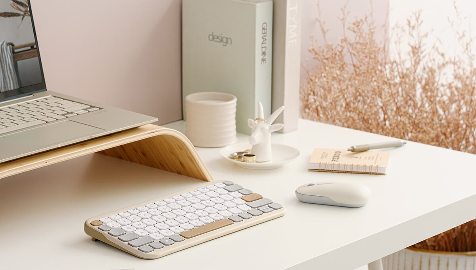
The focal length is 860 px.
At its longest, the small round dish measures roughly 0.12 m.
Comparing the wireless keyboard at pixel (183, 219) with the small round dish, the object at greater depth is the small round dish.
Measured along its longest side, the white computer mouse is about 0.10 m.
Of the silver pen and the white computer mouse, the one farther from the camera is the silver pen.
